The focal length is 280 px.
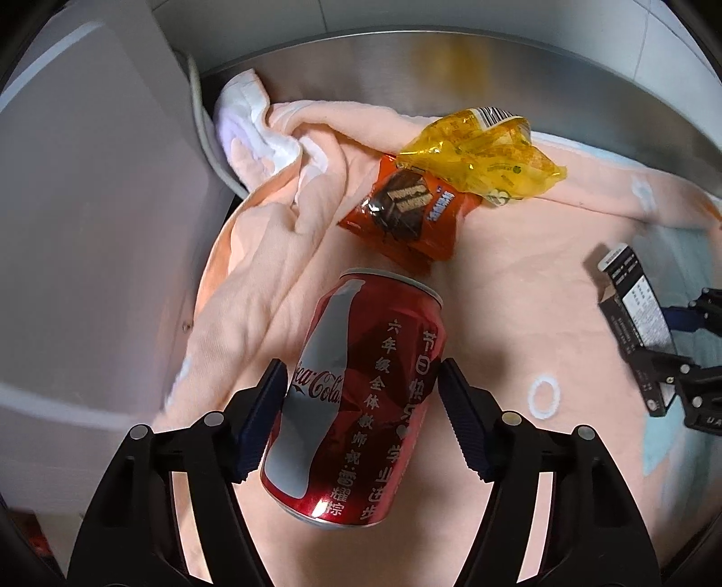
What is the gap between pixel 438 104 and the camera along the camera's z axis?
0.654 ft

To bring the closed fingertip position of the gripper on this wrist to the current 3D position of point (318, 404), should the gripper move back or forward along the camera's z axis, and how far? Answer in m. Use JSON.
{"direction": "back", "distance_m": 0.039}

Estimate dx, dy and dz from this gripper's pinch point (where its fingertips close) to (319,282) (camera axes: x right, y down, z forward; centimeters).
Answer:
(-2.7, -4.0, 3.8)

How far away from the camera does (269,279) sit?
0.500 ft

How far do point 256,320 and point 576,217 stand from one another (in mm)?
258

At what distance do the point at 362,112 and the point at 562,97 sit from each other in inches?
7.47

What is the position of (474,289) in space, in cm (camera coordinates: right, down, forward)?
(7.2, -0.1, 17.1)

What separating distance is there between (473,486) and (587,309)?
14.2cm

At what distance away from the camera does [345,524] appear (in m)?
0.07

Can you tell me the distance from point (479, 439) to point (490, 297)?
0.12m

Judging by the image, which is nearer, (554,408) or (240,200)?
(554,408)

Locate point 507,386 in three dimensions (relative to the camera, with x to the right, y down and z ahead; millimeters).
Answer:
(86, 57, 144)

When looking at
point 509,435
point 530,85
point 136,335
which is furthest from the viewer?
point 530,85

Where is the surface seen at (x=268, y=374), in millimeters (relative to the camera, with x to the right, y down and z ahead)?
(-37, 32, 99)

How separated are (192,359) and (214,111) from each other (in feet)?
0.65

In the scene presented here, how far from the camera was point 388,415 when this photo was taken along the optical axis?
0.09m

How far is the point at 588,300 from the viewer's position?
15.4cm

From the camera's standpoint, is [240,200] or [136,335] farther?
[240,200]

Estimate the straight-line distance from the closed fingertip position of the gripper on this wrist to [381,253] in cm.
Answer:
6.8

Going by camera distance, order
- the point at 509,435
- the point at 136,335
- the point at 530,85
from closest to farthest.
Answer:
1. the point at 509,435
2. the point at 136,335
3. the point at 530,85

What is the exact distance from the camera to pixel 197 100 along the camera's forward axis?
142 mm

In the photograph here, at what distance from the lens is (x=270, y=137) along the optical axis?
195 mm

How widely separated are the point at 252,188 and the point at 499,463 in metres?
0.23

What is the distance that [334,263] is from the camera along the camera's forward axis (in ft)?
0.56

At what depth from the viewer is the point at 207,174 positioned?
179 millimetres

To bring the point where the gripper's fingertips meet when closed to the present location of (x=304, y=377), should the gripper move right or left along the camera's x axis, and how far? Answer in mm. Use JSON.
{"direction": "left", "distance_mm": 22}

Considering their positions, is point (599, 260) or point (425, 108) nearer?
point (599, 260)
